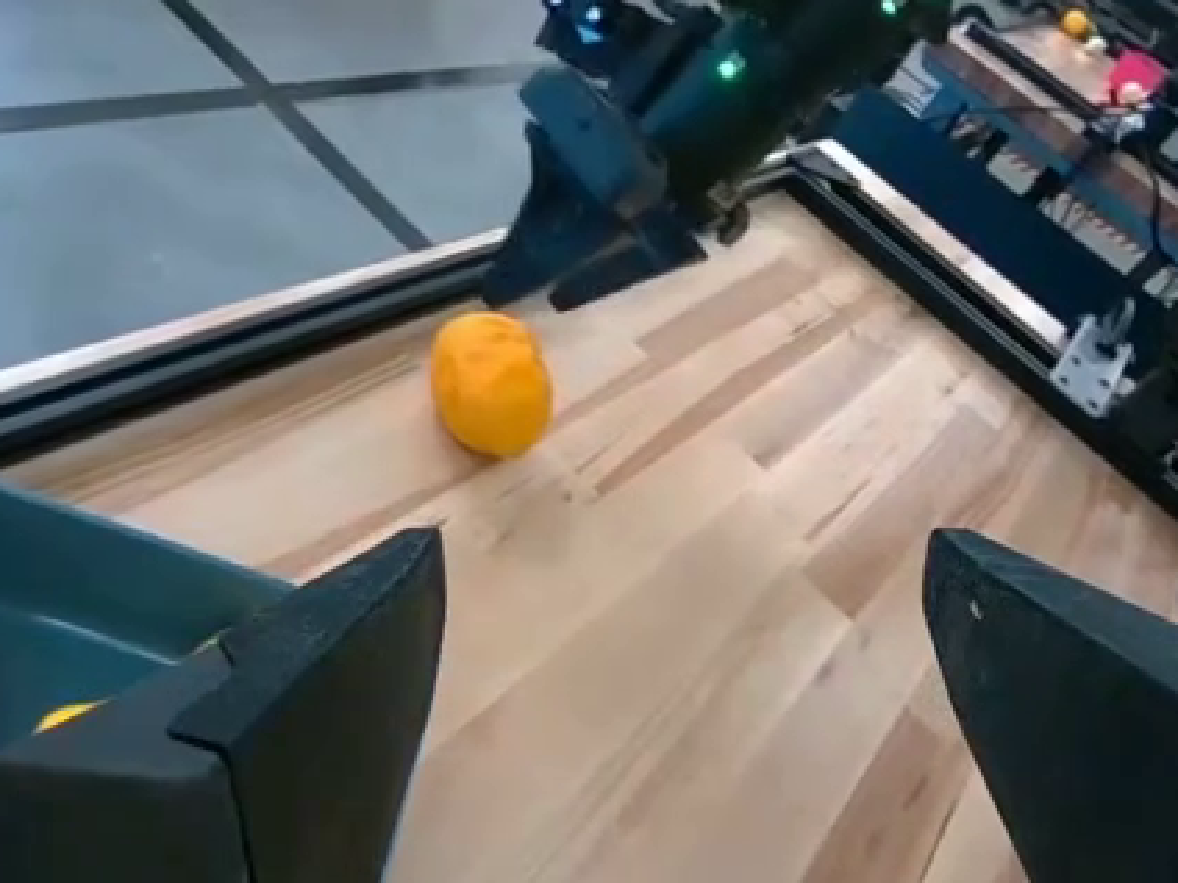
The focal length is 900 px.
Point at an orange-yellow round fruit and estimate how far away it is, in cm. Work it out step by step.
Location: (487, 370)
Opposite edges: (471, 316), (511, 457)
Size in pixels = √((511 - 471)² + (457 - 316)²) = 147 px
True size ≈ 7.0 cm
Depth = focal length × true size / size in pixels = 900 × 7.0 / 147 = 42.9 cm
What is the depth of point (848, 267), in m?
0.764
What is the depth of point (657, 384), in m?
0.542
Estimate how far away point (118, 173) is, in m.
1.739
